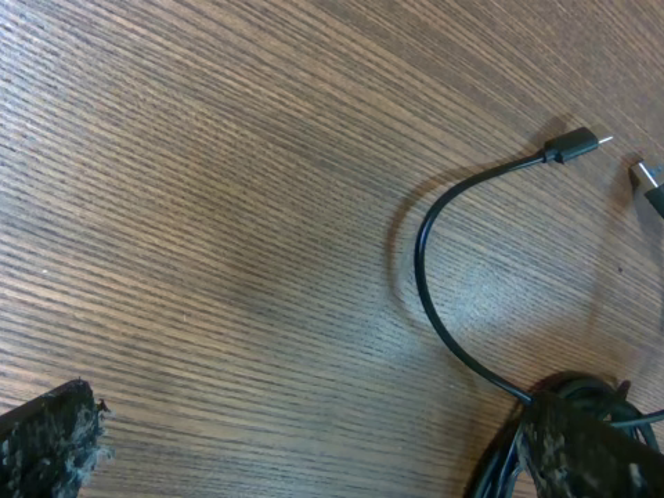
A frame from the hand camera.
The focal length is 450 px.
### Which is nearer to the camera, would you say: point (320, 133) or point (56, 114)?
Point (56, 114)

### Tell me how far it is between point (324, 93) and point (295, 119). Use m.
0.013 metres

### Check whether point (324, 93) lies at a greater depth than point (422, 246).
No

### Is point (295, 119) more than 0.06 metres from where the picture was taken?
Yes

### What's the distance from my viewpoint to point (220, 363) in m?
0.144 metres

